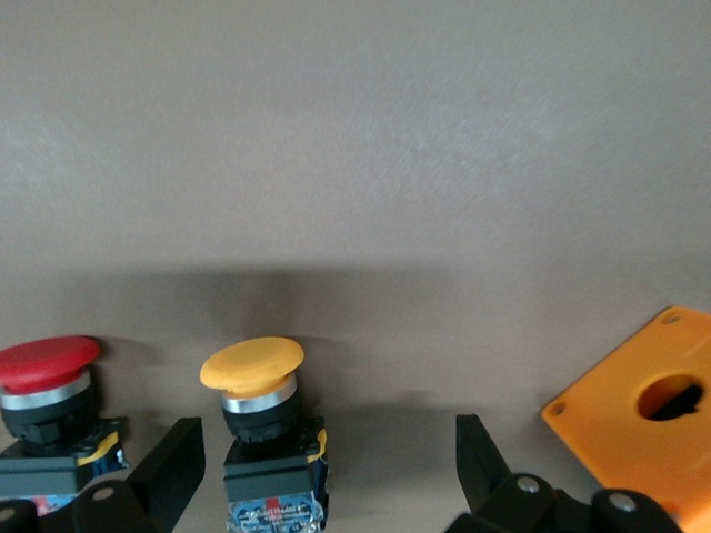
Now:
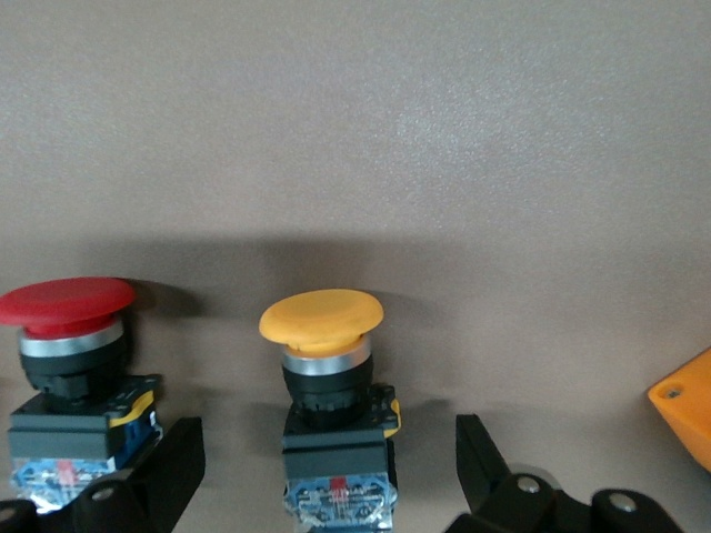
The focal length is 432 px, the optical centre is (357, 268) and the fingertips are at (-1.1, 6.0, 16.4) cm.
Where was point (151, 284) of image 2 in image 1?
[114, 339]
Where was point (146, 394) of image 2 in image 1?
[111, 435]
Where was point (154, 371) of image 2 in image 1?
[120, 413]
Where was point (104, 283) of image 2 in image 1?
[73, 342]
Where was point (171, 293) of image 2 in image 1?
[131, 345]
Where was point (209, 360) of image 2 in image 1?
[166, 400]
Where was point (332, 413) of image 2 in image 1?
[263, 444]
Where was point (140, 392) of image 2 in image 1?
[105, 434]
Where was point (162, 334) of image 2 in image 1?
[125, 381]
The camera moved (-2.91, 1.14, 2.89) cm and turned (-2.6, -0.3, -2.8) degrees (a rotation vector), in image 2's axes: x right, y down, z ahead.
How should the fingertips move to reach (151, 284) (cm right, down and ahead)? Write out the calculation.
Match in image 1: (114, 339)
Lens distortion: small
With the camera's turn undone = (114, 339) rotated by (2.6, 0.3, 2.8) degrees = (116, 307)
Parallax in x = 116 - 151 = -35 px
Pixels from centre = 116 - 357 = -241 px
Depth = (focal length * move right - pixels from centre * move ahead) / parallax = (432 * (-2.91) - (-241) * 2.89) / (-35) = (-1257.12 - (-696.49)) / (-35) = -560.63 / (-35) = 16.0 cm
Right of the camera = (x - centre x) * depth / focal length = (151 - 357) * 16.0 / 432 = -7.6 cm
Down from the camera = (y - centre y) * depth / focal length = (284 - 268) * 16.0 / 432 = 0.6 cm
From the fingertips = (right, down, depth) - fingertips = (-7.6, 0.6, 16.0) - (-1.1, 6.0, 16.4) = (-6.5, -5.4, -0.4) cm
Is that point where the fingertips would close? no
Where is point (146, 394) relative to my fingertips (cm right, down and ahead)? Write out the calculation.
Match in image 1: (111, 435)
Lens distortion: small
With the camera's turn undone = (111, 435) rotated by (2.6, 0.3, 2.8) degrees = (111, 401)
Parallax in x = 111 - 146 = -35 px
Pixels from centre = 111 - 357 = -246 px
Depth = (focal length * move right - pixels from centre * move ahead) / parallax = (432 * (-2.91) - (-246) * 2.89) / (-35) = (-1257.12 - (-710.94)) / (-35) = -546.18 / (-35) = 15.6 cm
Right of the camera ≈ -7.8 cm
Down from the camera ≈ 4.7 cm
From the fingertips = (right, down, depth) - fingertips = (-7.8, 4.7, 15.6) - (-1.1, 6.0, 16.4) = (-6.7, -1.3, -0.8) cm
Is that point where the fingertips would close? no
